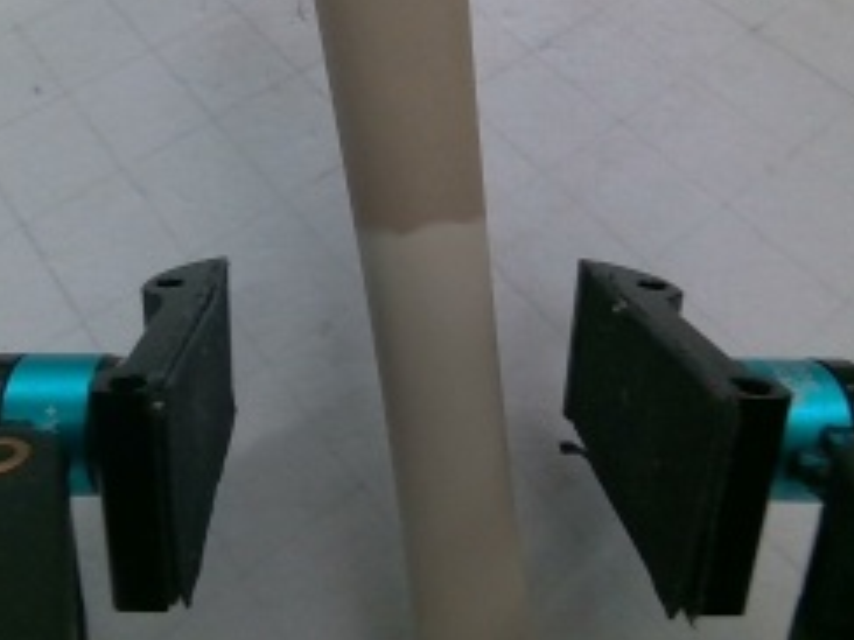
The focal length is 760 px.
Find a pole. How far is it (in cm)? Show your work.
Location: (425, 274)
Edges: (364, 287), (489, 275)
Size in the image = sqrt((489 - 364)^2 + (287 - 275)^2) = 126 px
Actual size ≈ 1.3 cm
Distance = focal length * actual size / size in the image = 760 * 1.3 / 126 = 7.8 cm
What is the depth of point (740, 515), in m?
0.07
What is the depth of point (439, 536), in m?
0.08
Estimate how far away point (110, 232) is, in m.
0.13
